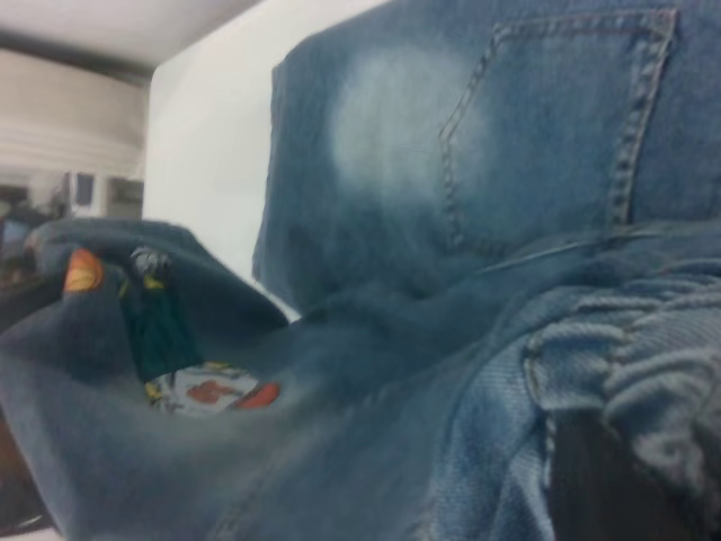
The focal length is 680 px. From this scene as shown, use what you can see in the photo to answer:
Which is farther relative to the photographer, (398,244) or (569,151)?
(398,244)

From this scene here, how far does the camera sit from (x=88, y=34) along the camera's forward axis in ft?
3.07

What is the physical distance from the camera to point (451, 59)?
408 millimetres

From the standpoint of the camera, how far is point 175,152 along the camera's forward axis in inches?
33.15

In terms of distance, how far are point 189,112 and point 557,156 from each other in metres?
0.58

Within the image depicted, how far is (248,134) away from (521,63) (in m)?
0.36

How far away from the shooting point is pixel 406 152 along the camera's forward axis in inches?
16.71

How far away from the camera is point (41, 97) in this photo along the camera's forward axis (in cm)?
94.6

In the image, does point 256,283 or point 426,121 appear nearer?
point 426,121

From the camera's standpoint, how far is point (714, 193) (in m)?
0.26

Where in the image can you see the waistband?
(630, 361)

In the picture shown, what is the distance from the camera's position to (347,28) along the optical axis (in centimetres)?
50.1

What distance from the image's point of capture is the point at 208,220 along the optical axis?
0.73m

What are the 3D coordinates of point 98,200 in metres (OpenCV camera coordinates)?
(-0.654, -0.199, 1.767)

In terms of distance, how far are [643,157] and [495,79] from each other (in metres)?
0.11

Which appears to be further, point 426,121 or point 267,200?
point 267,200

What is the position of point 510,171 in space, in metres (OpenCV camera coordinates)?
(0.080, -0.054, 0.349)

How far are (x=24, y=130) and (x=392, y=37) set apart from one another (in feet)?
2.21
